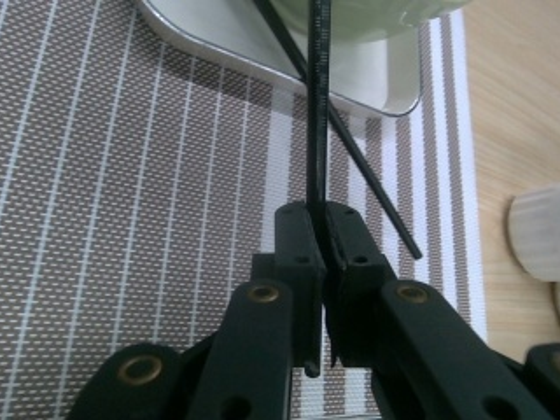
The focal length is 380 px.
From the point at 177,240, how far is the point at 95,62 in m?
0.071

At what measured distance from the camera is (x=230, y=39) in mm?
165

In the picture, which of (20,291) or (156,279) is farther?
(156,279)

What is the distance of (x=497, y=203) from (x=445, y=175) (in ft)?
0.177

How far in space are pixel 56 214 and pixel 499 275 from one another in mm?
243

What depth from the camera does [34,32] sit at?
128 millimetres

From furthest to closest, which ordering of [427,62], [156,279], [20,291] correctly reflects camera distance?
[427,62]
[156,279]
[20,291]

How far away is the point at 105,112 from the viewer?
135 millimetres

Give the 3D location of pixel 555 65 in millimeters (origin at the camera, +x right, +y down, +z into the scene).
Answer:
(254, -133, 349)

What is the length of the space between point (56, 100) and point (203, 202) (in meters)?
0.061

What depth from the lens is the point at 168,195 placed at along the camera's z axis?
141mm

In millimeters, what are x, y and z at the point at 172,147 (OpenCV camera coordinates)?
(-41, -24, 145)

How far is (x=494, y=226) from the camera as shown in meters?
0.245

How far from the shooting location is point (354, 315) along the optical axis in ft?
0.263

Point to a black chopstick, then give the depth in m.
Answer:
(317,105), 0.096 m

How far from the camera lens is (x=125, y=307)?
0.127 metres

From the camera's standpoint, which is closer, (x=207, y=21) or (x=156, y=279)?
(x=156, y=279)

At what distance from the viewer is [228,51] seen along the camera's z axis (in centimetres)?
14.5
